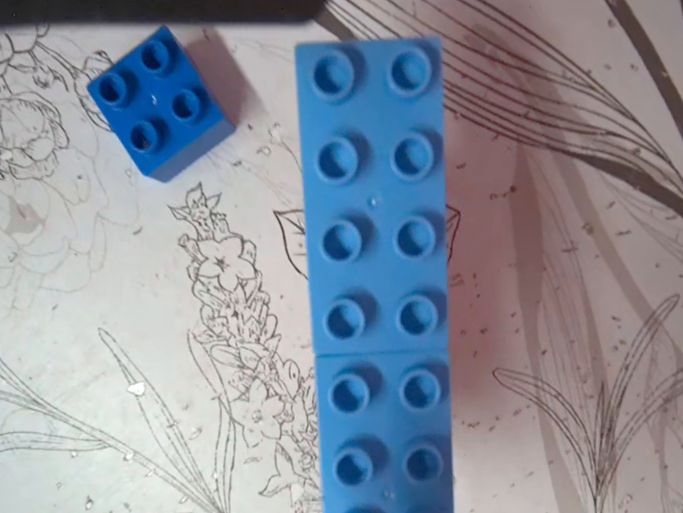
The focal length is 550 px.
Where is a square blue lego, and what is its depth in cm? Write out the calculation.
Location: (158, 106)
Endpoints: (117, 135), (201, 79)
Span in pixels = sqrt((201 - 117)**2 + (135 - 79)**2) = 101 px
True span ~ 3.1 cm
Distance from the camera = focal length * true span / span in pixels = 550 * 3.1 / 101 = 16.9 cm
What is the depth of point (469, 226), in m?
0.199
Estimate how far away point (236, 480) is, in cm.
21.0
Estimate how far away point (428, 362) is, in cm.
12.6
